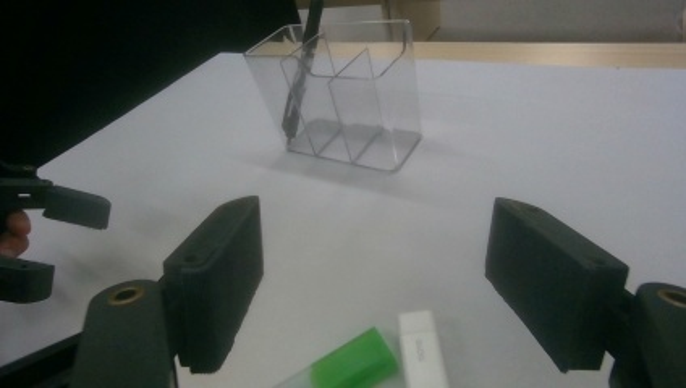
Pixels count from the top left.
Measured across, the organizer comes to 13.2 cm.
Relative to the camera, the organizer sits at a depth of 25.9 cm.
